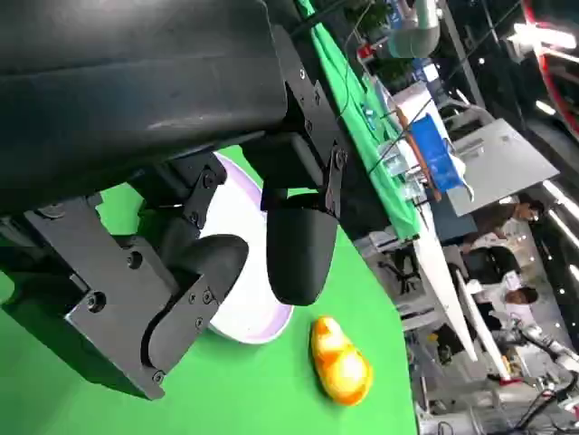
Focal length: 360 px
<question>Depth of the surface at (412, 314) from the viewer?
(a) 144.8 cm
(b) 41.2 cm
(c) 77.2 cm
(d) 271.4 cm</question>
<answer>(a) 144.8 cm</answer>
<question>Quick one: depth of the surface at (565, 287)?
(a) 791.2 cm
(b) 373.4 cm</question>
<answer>(b) 373.4 cm</answer>
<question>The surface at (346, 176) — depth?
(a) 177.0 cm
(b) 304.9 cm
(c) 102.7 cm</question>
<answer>(c) 102.7 cm</answer>
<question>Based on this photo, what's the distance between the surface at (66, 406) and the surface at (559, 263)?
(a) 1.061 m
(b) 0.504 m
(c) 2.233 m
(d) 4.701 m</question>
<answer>(d) 4.701 m</answer>
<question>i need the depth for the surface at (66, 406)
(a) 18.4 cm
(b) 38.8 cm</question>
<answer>(a) 18.4 cm</answer>
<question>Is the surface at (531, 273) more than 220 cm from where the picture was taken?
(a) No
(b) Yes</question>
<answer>(b) Yes</answer>
